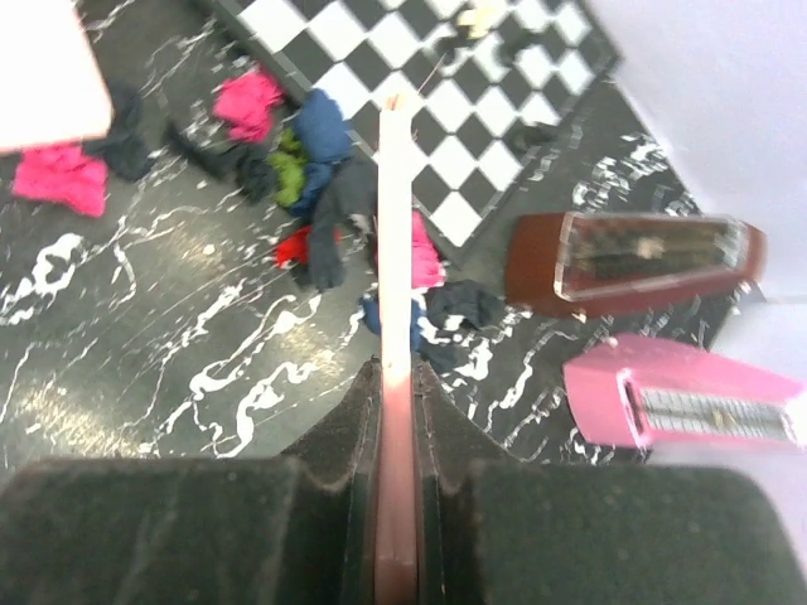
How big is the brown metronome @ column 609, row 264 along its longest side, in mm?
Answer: I'd say 205 mm.
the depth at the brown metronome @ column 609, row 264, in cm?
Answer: Its depth is about 40.5 cm.
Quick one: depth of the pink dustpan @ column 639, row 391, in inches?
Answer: That's 18.3 in.
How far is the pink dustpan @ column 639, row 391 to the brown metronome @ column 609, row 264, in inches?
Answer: Around 5.5 in, point to point.
